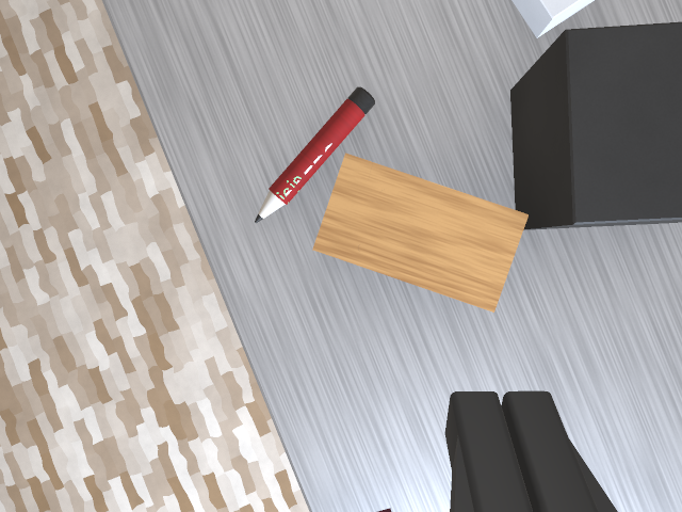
[request] Fingertips: closer than 25 cm to the box at (601, 129)? Yes or no?
[reply] Yes
[request] How far laterally do the gripper fingers have to travel to be aligned with the marker?
[reply] The left-right offset of the marker with respect to the end effector is 4.5 cm to the left.
[request] Should the TCP slide left or right to align with point (275, 84)?
[reply] To grasp point (275, 84), the jaws have to slide left.
[request] Distance the end effector must still advance to draw even with point (275, 84)?
[reply] In the gripper's forward direction, the gap from the tips to point (275, 84) measures 22.9 cm.
[request] How far must the arm move sideways so the gripper is aligned with point (354, 78)?
[reply] To line the gripper up with point (354, 78), it needs to move 2.6 cm to the left.
[request] The block at (420, 233) is how far from the camera?
[reply] The z-distance from the camera to the block at (420, 233) is 25.2 cm.
[request] Need the left-right offset of point (304, 389) wrt the fingertips.
[reply] Relative to the jaws, the side-to-side position of point (304, 389) is 5.3 cm to the left.
